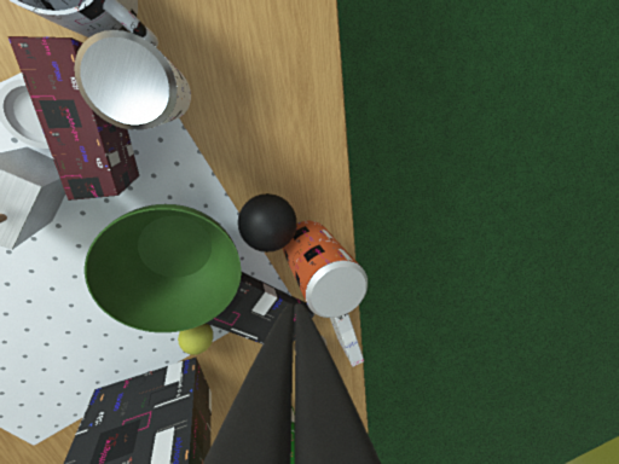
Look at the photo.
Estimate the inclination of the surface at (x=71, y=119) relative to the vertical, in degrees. 90
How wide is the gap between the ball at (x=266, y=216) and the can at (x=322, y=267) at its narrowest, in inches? 0.2
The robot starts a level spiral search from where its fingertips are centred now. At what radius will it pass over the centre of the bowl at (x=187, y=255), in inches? 4.4
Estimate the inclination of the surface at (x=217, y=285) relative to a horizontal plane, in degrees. 64
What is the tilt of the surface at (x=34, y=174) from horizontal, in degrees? 90
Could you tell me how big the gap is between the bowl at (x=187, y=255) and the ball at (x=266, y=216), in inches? 0.4
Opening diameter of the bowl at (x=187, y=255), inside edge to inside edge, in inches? 5.4
